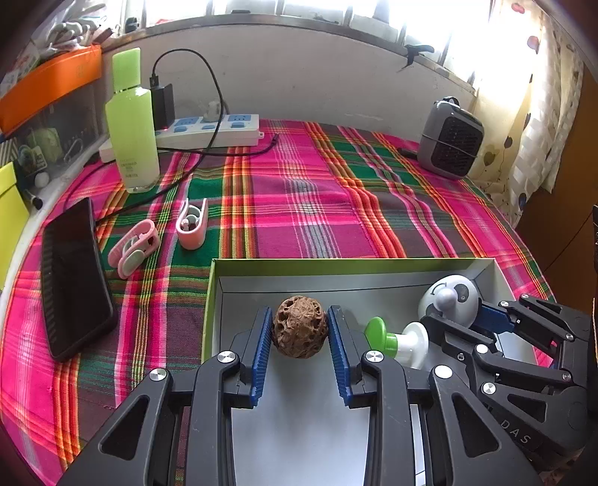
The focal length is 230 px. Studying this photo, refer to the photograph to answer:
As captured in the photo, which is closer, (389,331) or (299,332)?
(299,332)

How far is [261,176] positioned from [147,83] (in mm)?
377

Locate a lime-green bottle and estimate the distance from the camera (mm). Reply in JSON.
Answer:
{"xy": [131, 123], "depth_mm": 144}

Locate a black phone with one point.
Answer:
(75,280)

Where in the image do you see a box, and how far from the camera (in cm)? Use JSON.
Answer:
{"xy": [336, 264], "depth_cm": 13.4}

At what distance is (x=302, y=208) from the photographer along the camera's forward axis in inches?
8.29

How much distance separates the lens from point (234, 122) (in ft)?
0.909

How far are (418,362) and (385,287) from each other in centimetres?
6.7

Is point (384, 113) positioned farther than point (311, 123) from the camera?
Yes

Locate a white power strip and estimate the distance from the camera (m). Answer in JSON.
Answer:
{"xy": [209, 131], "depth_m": 0.253}

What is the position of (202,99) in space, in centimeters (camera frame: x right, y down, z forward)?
(-19.6, -31.2, 35.9)

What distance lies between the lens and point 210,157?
0.817ft

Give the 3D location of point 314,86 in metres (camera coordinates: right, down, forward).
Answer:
(0.033, -0.352, 0.389)

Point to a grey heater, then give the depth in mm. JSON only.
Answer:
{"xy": [450, 140], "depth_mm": 279}

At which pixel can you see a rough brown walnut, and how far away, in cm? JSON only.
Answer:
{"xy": [299, 327], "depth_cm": 10.6}

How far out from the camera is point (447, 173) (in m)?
0.324

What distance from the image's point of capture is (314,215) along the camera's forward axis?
0.206 meters

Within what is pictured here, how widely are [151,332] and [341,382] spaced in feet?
0.383

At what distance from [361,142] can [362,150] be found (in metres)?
0.043

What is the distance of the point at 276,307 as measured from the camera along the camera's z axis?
0.470 ft

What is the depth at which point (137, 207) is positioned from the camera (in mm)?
184

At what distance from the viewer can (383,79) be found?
0.384 m

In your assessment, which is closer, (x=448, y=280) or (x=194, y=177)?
(x=448, y=280)
